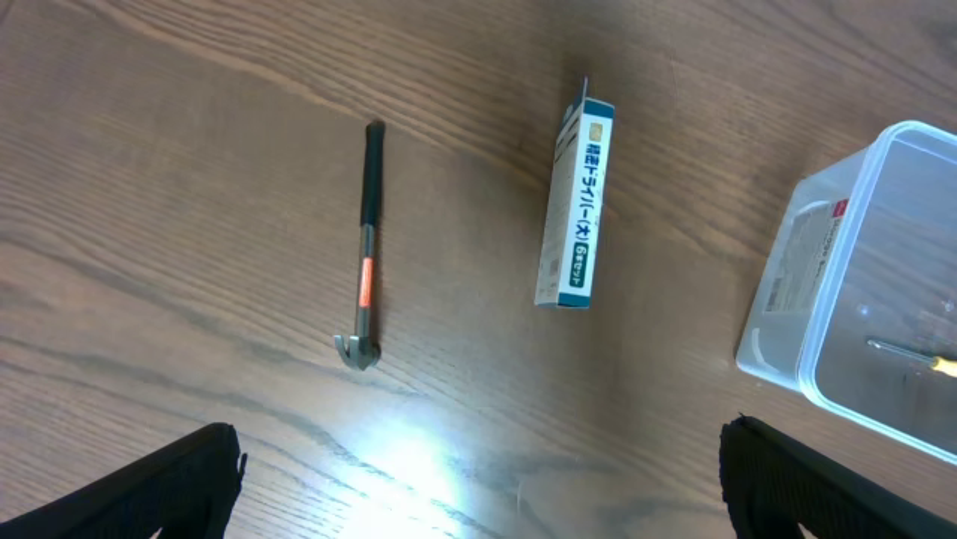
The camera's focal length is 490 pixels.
**Of the container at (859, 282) and the box at (573, 217), which do my fingertips lie closer to? Tell me briefly.**
The box is nearest.

**My fingers vs the sticker at (809, 247): how far apart, left to right? Give it in inches. No need to be exact. Tell me briefly.**
Estimate: 9 in to the right.

**The sticker at (809, 247) — how far ahead of the fingertips along the approach axis? Give it in inches. No need to be exact. Tell me briefly.**
Around 9 in to go.

**Compute the distance along the gripper's forward axis from the finger tips to the hammer. Give it in inches. No need to be exact. Tell me briefly.**
About 8 in along the axis.

**Tell me the sideways distance I'd have to cover to line up with the hammer. Give it in inches. No need to be exact. Tell me briefly.**
It's 3 in to the left.

